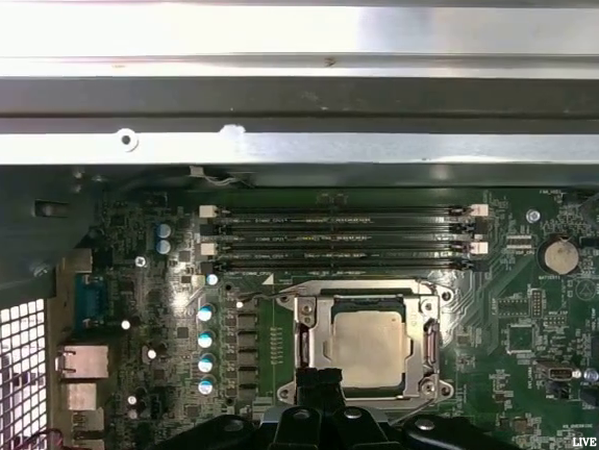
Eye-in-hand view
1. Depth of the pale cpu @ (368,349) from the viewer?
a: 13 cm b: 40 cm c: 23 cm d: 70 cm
c: 23 cm
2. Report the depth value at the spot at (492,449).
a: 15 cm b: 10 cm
b: 10 cm
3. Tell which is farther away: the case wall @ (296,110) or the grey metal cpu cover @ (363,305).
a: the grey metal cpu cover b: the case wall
a: the grey metal cpu cover
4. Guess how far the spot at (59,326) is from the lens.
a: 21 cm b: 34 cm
a: 21 cm
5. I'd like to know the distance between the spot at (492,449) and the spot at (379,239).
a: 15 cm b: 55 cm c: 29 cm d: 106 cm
a: 15 cm
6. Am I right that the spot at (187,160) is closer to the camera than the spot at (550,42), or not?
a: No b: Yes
b: Yes
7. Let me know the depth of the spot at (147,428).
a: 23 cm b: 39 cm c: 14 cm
a: 23 cm
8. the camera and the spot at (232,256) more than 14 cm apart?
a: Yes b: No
a: Yes
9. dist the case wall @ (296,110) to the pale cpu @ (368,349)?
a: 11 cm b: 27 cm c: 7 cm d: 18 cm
d: 18 cm
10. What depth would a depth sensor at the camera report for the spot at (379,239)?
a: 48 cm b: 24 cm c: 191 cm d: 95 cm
b: 24 cm
